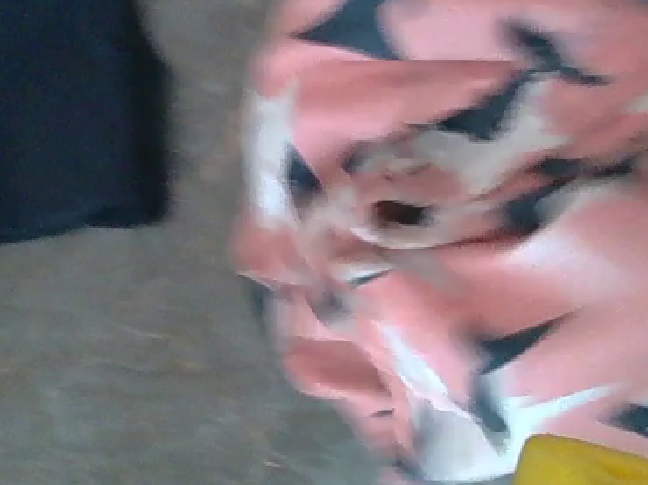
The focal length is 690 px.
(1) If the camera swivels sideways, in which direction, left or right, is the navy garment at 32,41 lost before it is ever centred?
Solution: right
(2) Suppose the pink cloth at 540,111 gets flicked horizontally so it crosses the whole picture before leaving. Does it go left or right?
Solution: left
